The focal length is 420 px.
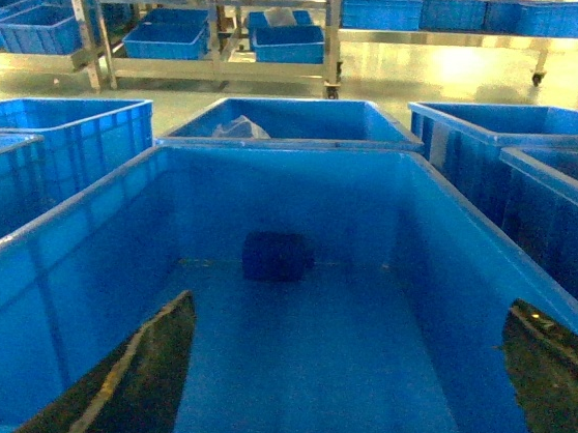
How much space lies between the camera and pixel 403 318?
0.45 m

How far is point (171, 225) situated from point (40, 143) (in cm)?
21.4

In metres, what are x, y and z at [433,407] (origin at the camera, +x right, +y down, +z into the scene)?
(0.120, 0.159, 0.337)

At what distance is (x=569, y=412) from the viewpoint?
7.4 cm

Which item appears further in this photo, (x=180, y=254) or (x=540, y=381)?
(x=180, y=254)

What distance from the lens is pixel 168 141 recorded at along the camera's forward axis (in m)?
0.53

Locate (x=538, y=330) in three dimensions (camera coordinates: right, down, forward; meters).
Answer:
(0.051, 0.024, 0.083)

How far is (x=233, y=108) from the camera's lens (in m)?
0.96

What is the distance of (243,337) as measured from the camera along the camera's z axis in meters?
0.43

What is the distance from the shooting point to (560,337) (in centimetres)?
8.0

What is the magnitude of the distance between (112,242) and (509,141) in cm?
47.4

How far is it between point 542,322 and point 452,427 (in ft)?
0.94

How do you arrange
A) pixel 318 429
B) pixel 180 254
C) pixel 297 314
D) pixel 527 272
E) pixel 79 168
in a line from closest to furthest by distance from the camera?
pixel 527 272
pixel 318 429
pixel 297 314
pixel 180 254
pixel 79 168

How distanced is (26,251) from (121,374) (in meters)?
0.24

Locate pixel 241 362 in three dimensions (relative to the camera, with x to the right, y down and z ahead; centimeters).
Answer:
(-4.4, 13.8, 39.6)

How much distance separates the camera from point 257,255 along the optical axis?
505 mm

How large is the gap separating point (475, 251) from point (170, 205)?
36.3 cm

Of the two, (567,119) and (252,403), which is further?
(567,119)

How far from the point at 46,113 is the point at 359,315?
88.6 cm

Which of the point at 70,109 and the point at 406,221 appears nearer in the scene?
the point at 406,221

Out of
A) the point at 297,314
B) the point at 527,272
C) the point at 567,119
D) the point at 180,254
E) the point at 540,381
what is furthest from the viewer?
the point at 567,119

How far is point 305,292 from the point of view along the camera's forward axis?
493mm

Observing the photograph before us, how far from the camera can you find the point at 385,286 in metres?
0.50
